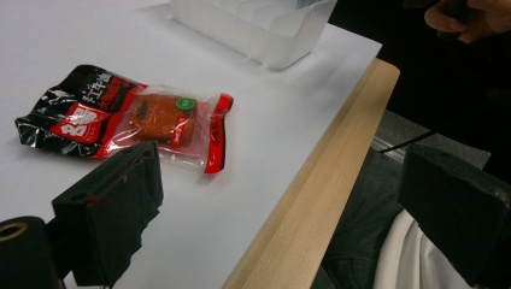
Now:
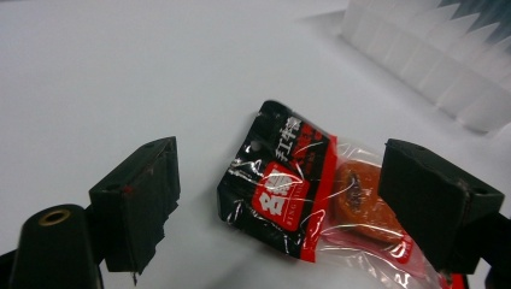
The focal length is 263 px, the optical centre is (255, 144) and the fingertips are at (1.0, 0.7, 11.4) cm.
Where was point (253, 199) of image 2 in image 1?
[53, 128]
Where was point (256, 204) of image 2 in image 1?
[56, 130]
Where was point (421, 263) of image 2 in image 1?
[200, 145]
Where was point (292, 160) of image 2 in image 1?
[100, 102]
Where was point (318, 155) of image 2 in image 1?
[122, 96]
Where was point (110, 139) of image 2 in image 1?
out of view
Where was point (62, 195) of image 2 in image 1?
out of view
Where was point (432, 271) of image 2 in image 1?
[206, 147]
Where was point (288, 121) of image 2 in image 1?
[99, 76]
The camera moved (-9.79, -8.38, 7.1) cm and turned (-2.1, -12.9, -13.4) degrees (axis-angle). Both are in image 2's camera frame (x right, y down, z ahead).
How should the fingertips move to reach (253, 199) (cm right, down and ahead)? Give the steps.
In image 1: (53, 128)
Lens distortion: small
Corrected for the turn = (53, 128) rotated by (2.1, 12.9, 13.4) degrees = (142, 86)
Parallax in y = 86 - 199 = -113 px
Pixels from centre = 86 - 144 = -58 px
Depth = (focal length * move down - pixels from centre * move ahead) / parallax = (263 * (-8.38) - (-58) * 7.1) / (-113) = (-2203.94 - (-411.8)) / (-113) = -1792.14 / (-113) = 15.9 cm
Right of the camera = (x - centre x) * depth / focal length = (253 - 255) * 15.9 / 263 = -0.1 cm
Down from the camera = (y - centre y) * depth / focal length = (199 - 144) * 15.9 / 263 = 3.3 cm
From the fingertips = (right, down, depth) - fingertips = (-0.1, 3.3, 15.9) - (1.0, 0.7, 11.4) = (-1.1, 2.6, 4.5) cm
Is that point where the fingertips would close? no
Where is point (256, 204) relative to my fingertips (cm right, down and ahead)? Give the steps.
In image 1: (56, 130)
Lens distortion: small
Corrected for the turn = (56, 130) rotated by (2.1, 12.9, 13.4) degrees = (144, 89)
Parallax in y = 89 - 204 = -115 px
Pixels from centre = 89 - 144 = -55 px
Depth = (focal length * move down - pixels from centre * move ahead) / parallax = (263 * (-8.38) - (-55) * 7.1) / (-115) = (-2203.94 - (-390.5)) / (-115) = -1813.44 / (-115) = 15.8 cm
Right of the camera = (x - centre x) * depth / focal length = (256 - 255) * 15.8 / 263 = 0.1 cm
Down from the camera = (y - centre y) * depth / focal length = (204 - 144) * 15.8 / 263 = 3.6 cm
From the fingertips = (right, down, depth) - fingertips = (0.1, 3.6, 15.8) - (1.0, 0.7, 11.4) = (-0.9, 2.9, 4.4) cm
Is that point where the fingertips would close? no
